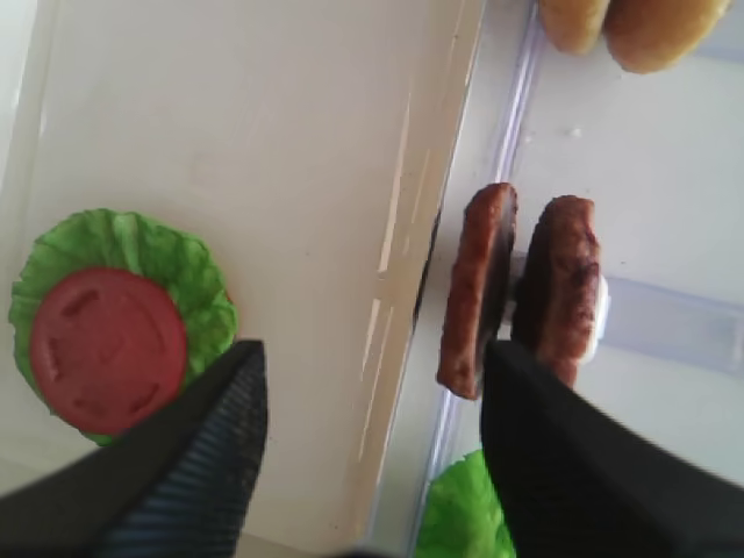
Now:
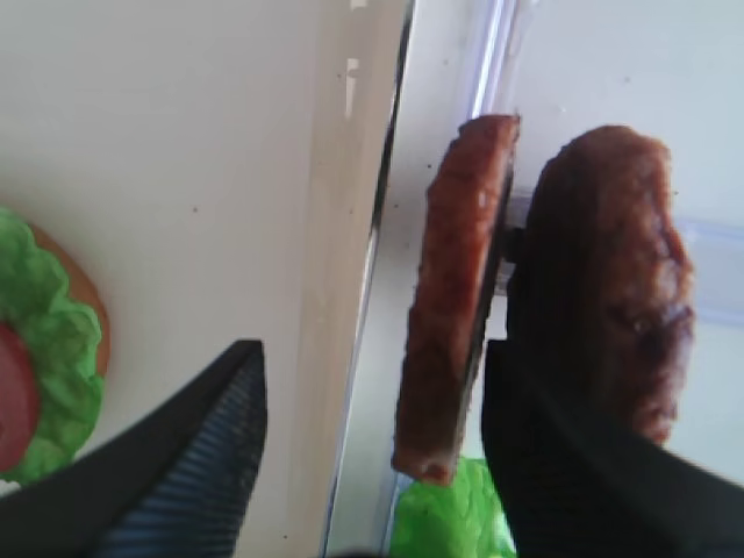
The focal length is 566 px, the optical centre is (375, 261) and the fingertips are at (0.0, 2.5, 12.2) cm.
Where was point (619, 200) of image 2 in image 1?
[563, 217]
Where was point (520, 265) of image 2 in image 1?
[519, 304]
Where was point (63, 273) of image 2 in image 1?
[223, 282]
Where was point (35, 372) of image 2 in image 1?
[187, 351]
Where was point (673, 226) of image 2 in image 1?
[591, 229]
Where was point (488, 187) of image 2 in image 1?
[492, 212]
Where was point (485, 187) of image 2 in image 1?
[490, 213]
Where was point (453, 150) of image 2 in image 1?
[474, 199]
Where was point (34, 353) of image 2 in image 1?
[189, 338]
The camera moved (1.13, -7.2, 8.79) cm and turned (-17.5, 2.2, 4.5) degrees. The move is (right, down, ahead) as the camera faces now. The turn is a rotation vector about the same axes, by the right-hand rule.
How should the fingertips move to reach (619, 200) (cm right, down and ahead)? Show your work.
Match in image 1: (563, 217)
Lens distortion: small
Without the rotation = (563, 217) rotated by (17.5, -2.2, -4.5) degrees = (541, 19)
Parallax in y = 19 − 200 = -181 px
Pixels from centre = 19 − 261 = -242 px
Depth = (focal length × move down − pixels from centre × move ahead) ÷ parallax = (566 × (-7.2) − (-242) × 8.79) ÷ (-181) = (-4075.2 − (-2127.18)) ÷ (-181) = -1948.02 ÷ (-181) = 10.8 cm
Right of the camera = (x − centre x) × depth ÷ focal length = (619 − 375) × 10.8 ÷ 566 = 4.7 cm
Down from the camera = (y − centre y) × depth ÷ focal length = (200 − 261) × 10.8 ÷ 566 = -1.2 cm
Offset = (right, down, depth) − fingertips = (4.7, -1.2, 10.8) − (0.0, 2.5, 12.2) = (4.7, -3.7, -1.4) cm
Would closing now pinch that exact spot? no
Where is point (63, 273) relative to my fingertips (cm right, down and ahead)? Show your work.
Match in image 1: (223, 282)
Lens distortion: small
Without the rotation = (223, 282) rotated by (17.5, -2.2, -4.5) degrees = (189, 118)
Parallax in y = 118 − 273 = -155 px
Pixels from centre = 118 − 261 = -143 px
Depth = (focal length × move down − pixels from centre × move ahead) ÷ parallax = (566 × (-7.2) − (-143) × 8.79) ÷ (-155) = (-4075.2 − (-1256.97)) ÷ (-155) = -2818.23 ÷ (-155) = 18.2 cm
Right of the camera = (x − centre x) × depth ÷ focal length = (63 − 375) × 18.2 ÷ 566 = -10.0 cm
Down from the camera = (y − centre y) × depth ÷ focal length = (273 − 261) × 18.2 ÷ 566 = 0.4 cm
Offset = (right, down, depth) − fingertips = (-10.0, 0.4, 18.2) − (0.0, 2.5, 12.2) = (-10.0, -2.1, 6.0) cm
Would closing now pinch that exact spot? no
